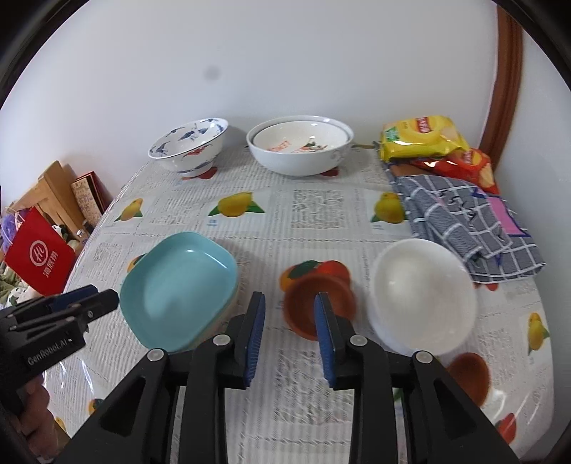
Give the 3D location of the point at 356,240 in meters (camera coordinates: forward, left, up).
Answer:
(0.285, -0.089, 0.003)

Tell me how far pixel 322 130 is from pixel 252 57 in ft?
0.76

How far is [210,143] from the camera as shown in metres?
0.35

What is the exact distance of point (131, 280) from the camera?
8.83 inches

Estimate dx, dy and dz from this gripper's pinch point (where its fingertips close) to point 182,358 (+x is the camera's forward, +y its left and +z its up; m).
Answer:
(-0.061, 0.042, -0.007)

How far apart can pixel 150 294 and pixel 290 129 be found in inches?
16.13

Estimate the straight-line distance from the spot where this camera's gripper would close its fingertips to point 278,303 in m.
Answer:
0.11

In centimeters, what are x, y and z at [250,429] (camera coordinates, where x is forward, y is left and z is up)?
(15.1, 3.8, -17.7)

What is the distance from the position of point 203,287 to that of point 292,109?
0.42m

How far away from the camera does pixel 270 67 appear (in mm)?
357

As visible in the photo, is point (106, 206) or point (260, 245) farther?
point (106, 206)

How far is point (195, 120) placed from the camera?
446 millimetres

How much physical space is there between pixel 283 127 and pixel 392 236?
12.60 inches

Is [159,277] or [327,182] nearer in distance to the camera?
[159,277]

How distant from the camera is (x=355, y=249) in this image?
27.6 cm

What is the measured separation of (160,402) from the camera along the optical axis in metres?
0.05

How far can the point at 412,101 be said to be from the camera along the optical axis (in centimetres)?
37.5

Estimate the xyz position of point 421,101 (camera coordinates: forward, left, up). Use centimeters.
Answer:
(37.1, -31.1, 33.4)

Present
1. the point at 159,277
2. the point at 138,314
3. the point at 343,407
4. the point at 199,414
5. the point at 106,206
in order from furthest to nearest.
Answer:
the point at 106,206 > the point at 159,277 > the point at 138,314 > the point at 343,407 > the point at 199,414

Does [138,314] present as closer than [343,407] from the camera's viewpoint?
No

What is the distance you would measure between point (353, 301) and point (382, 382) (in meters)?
0.15

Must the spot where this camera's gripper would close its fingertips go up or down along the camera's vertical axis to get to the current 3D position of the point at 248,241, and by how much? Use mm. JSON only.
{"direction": "up", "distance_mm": 39}

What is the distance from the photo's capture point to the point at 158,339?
19.5cm

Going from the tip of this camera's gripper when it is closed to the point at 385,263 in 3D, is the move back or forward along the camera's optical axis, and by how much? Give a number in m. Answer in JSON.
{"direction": "forward", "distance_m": 0.071}

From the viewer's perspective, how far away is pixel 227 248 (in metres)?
0.29

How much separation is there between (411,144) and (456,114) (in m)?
0.25

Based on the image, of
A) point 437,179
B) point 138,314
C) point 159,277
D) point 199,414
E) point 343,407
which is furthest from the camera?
point 437,179
